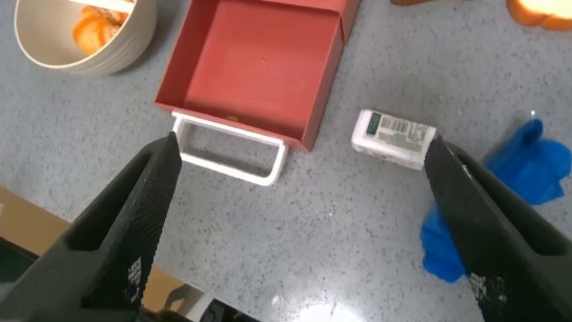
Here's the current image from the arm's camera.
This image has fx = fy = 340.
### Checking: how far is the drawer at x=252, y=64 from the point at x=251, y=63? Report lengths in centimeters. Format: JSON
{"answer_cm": 0.2}

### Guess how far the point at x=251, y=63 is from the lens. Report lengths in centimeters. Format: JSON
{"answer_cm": 45.8}

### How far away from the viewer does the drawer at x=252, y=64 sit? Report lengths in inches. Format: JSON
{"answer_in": 18.0}

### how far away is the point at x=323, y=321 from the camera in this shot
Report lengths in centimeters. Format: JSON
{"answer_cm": 38.2}

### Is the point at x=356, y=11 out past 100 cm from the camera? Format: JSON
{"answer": false}

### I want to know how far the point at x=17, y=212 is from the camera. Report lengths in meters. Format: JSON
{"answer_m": 1.068}

